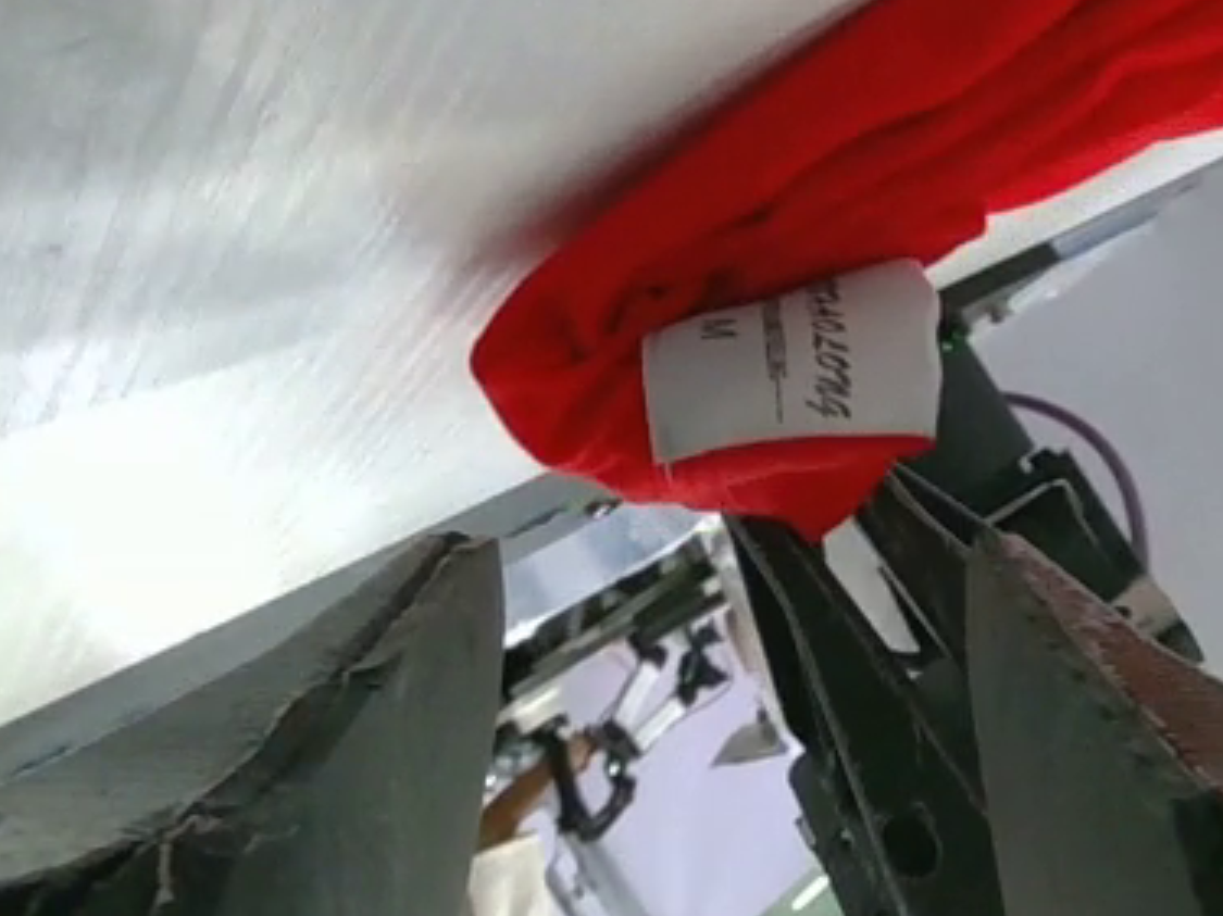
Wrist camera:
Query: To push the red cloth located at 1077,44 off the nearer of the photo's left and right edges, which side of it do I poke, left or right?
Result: Left
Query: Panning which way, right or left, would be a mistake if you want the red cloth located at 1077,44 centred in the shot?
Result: Left
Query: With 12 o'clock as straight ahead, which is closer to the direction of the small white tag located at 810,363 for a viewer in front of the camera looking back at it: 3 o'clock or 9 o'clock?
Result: 9 o'clock
